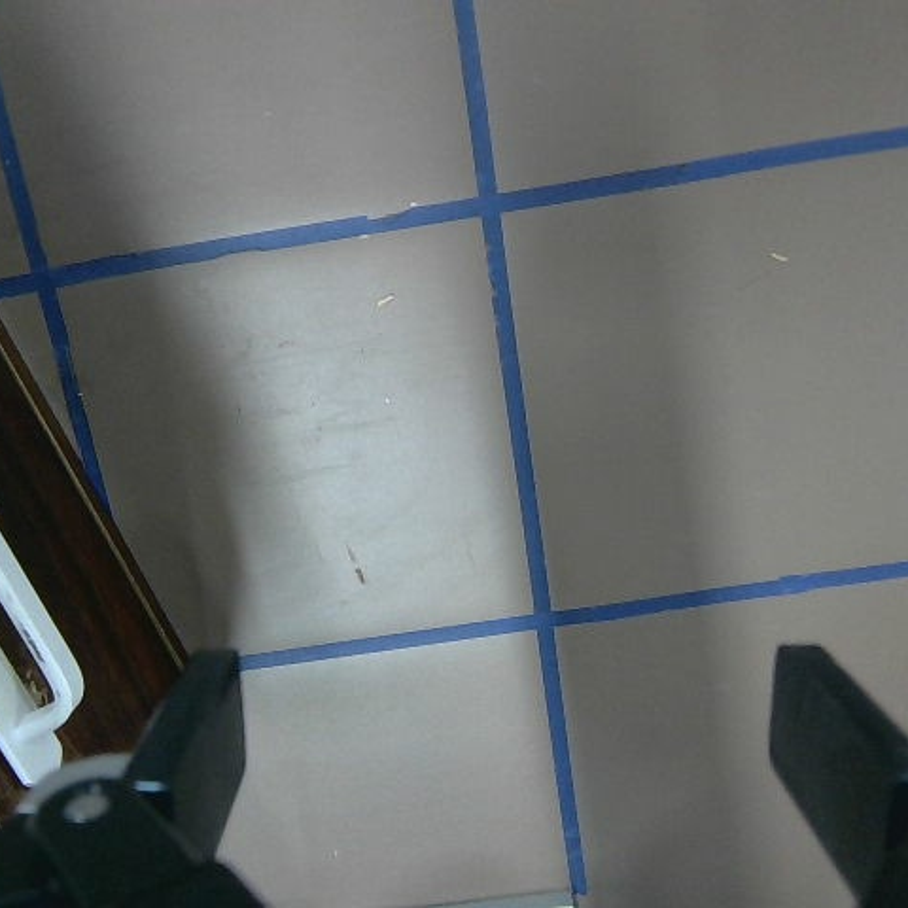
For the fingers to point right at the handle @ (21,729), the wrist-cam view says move down.
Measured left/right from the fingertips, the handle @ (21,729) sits 18.0 cm left.
